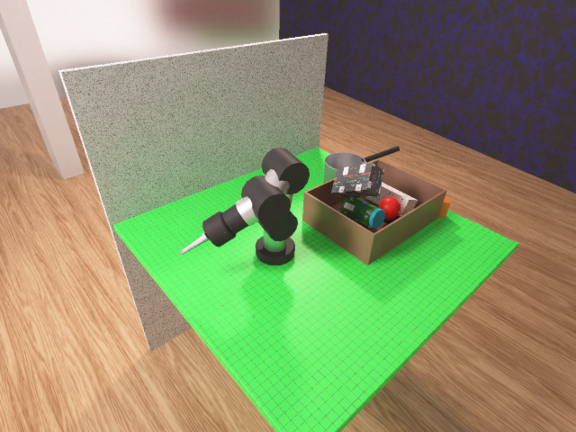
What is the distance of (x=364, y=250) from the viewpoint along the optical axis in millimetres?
1114

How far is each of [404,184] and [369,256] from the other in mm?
426

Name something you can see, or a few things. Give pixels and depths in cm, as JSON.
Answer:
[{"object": "jar", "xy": [363, 212], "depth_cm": 122.4}, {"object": "box", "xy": [357, 181], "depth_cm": 118.7}]

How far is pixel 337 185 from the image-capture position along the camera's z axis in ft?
4.12

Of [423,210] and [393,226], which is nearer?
[393,226]

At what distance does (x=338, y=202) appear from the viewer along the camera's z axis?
1.40 m

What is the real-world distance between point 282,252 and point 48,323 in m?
1.40

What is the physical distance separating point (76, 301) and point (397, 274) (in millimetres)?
1659

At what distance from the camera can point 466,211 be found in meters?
2.68

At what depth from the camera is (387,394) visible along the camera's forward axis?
154.1cm

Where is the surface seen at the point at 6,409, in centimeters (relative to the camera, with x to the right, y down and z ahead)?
(-111.6, 76.6, 145.2)

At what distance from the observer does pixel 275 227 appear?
3.381 feet

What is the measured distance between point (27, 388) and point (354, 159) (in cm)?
166.5

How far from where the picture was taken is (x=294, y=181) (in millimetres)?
975

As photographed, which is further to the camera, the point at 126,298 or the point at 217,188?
the point at 126,298

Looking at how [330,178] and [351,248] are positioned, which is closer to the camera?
[351,248]

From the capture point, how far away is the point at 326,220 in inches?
47.36

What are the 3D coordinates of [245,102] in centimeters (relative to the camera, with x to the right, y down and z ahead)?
(-16.3, -43.3, 139.3)
